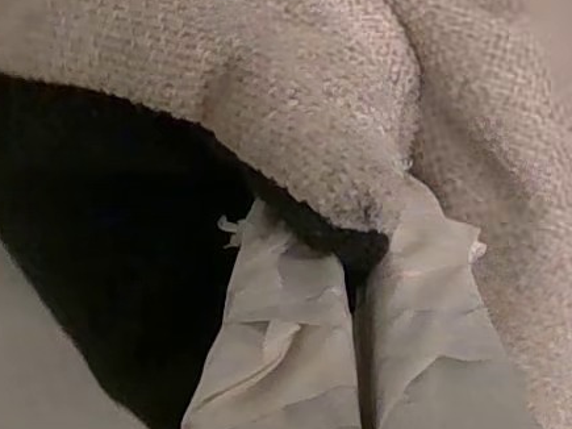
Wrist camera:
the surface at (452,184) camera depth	16.6 cm.
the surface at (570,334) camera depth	16.0 cm.
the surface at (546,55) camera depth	17.4 cm.
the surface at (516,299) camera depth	15.9 cm.
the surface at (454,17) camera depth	16.7 cm.
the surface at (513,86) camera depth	16.5 cm.
